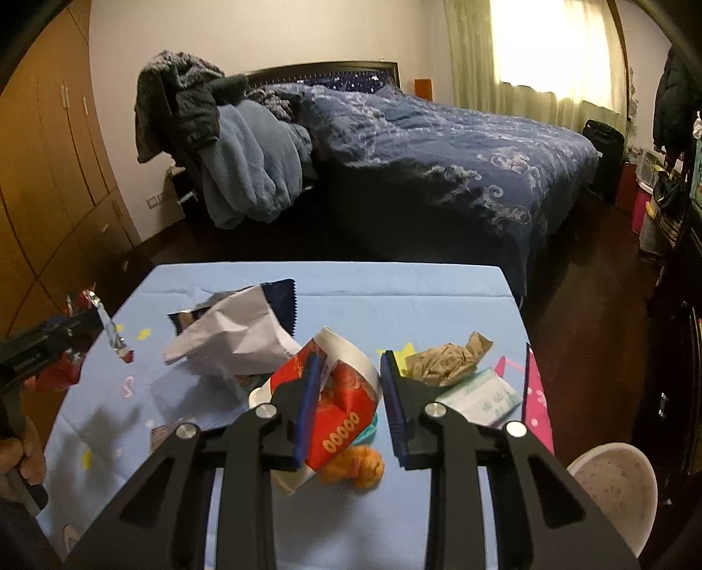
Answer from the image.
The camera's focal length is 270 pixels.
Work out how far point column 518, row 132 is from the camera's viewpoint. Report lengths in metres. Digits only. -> 0.721
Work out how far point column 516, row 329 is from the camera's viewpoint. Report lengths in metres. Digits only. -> 0.234
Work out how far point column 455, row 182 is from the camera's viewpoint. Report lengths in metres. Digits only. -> 0.470
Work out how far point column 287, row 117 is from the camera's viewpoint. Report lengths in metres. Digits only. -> 0.714
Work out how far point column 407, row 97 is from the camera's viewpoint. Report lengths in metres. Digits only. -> 1.974
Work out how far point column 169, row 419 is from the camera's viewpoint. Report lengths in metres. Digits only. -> 0.191
